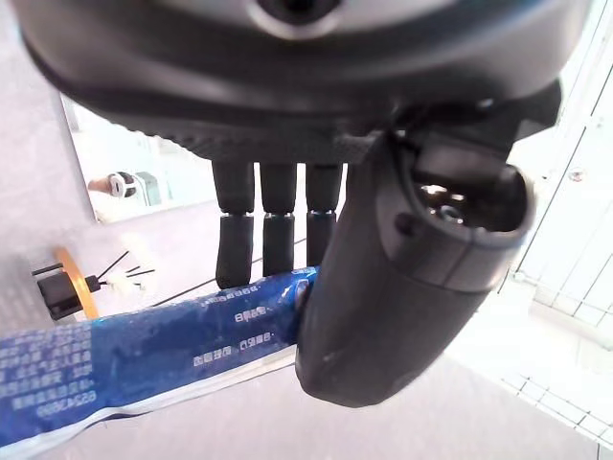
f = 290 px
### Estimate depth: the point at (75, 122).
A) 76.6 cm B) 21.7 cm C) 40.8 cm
C

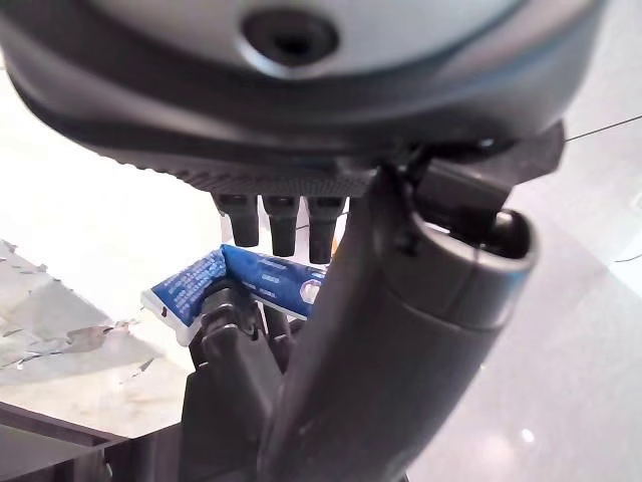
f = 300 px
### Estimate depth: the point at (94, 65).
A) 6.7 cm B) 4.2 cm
B

